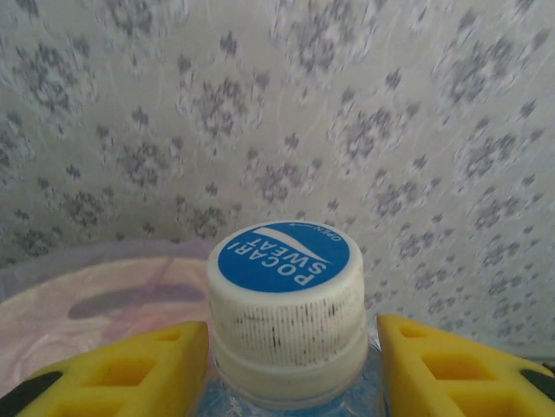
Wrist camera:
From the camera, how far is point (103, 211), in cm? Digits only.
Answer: 32
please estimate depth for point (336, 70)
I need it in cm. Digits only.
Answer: 23
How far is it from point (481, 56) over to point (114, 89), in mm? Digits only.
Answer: 253
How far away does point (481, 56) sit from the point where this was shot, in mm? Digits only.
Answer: 230
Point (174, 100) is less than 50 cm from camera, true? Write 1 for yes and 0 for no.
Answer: 1
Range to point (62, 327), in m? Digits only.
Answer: 0.23
